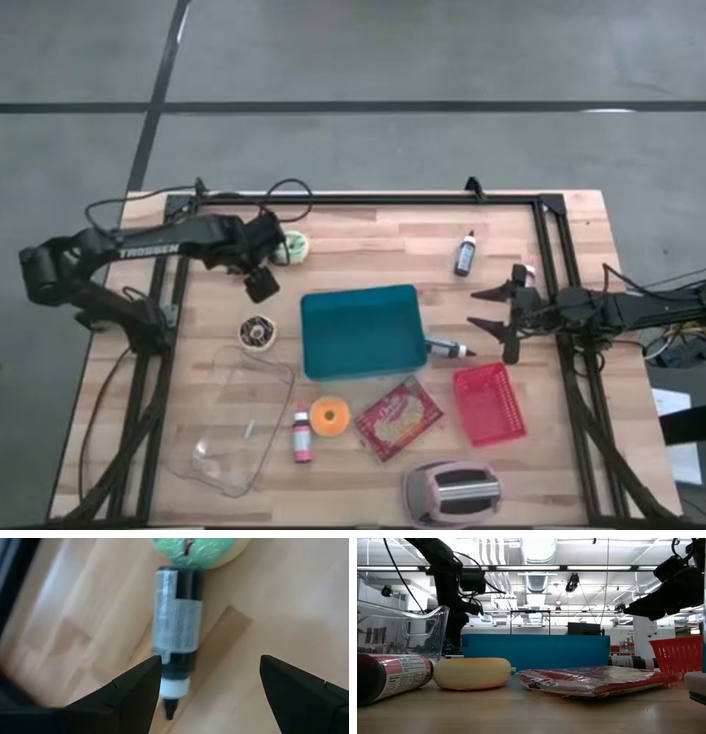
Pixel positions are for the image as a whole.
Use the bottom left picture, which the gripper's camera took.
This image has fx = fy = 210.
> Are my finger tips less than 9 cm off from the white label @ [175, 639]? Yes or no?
yes
